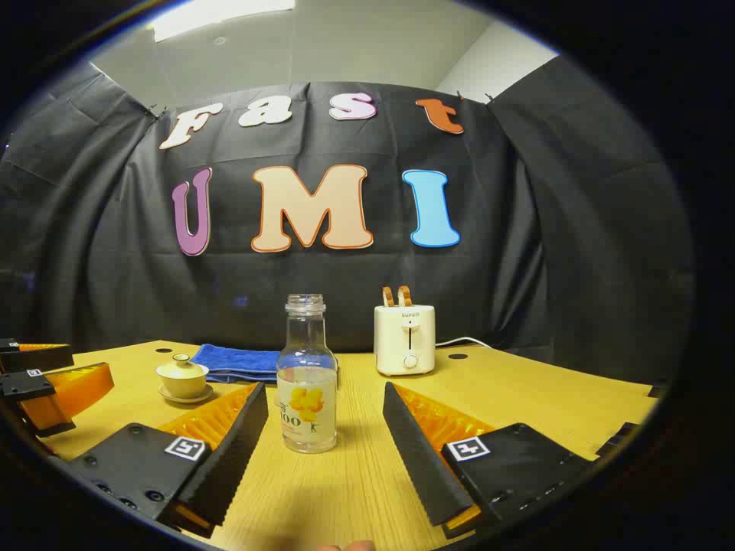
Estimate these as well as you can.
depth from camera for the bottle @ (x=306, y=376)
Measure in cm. 19.7 cm
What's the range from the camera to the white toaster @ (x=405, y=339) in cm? 48.8 cm
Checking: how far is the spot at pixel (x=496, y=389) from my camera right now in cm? 34.7 cm
